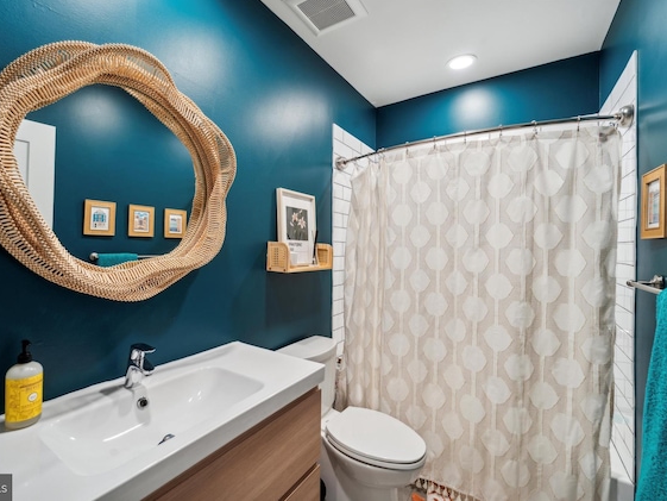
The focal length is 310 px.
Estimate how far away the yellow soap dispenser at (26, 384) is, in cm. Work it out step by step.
Opposite edges: (24, 339), (24, 427)
True size ≈ 20.4 cm
Size in the image = 427 - 339 = 88 px
Depth = focal length · true size / size in the image = 310 · 20.4 / 88 = 71.9 cm
